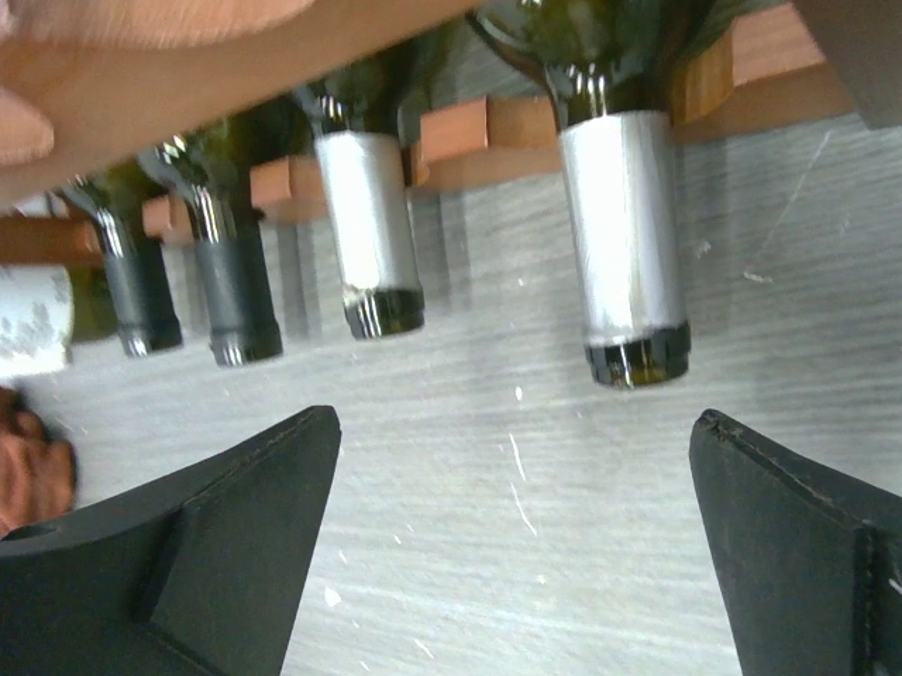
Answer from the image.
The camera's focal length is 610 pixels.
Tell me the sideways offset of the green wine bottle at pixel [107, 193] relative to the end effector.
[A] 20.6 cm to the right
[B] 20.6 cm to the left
[B]

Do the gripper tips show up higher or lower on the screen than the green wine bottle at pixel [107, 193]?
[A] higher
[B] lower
[B]

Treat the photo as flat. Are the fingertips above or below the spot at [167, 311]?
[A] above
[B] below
[B]

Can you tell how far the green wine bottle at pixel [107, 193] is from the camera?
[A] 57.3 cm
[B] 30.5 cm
[B]

